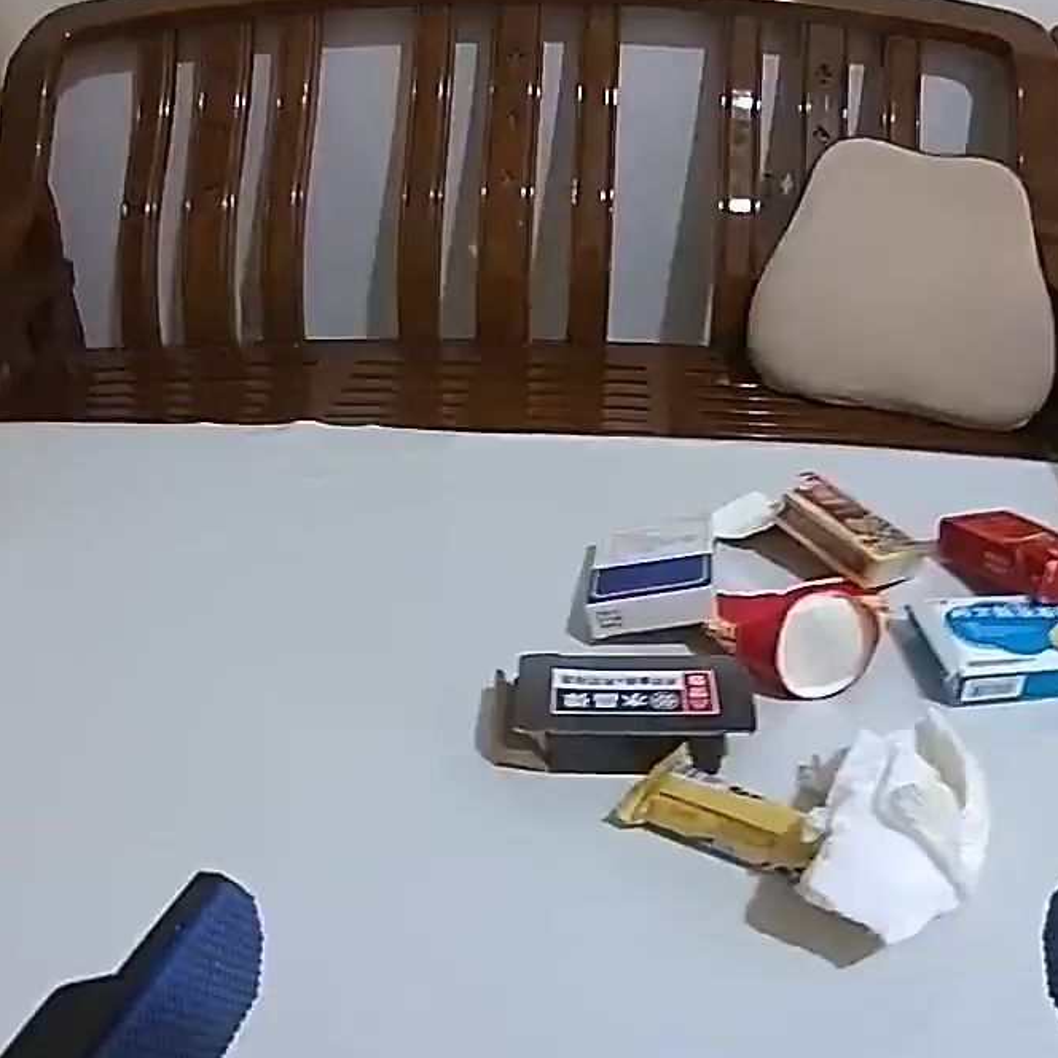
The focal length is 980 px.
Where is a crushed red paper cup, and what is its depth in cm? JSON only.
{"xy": [805, 641], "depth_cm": 42.5}
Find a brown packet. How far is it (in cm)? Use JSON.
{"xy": [845, 521], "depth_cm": 50.5}
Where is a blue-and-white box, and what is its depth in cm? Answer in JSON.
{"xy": [646, 577], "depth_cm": 45.9}
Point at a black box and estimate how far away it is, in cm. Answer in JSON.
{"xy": [630, 705], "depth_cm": 39.1}
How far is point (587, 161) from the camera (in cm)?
130.3
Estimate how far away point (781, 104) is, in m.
1.315
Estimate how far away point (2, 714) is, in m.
0.388
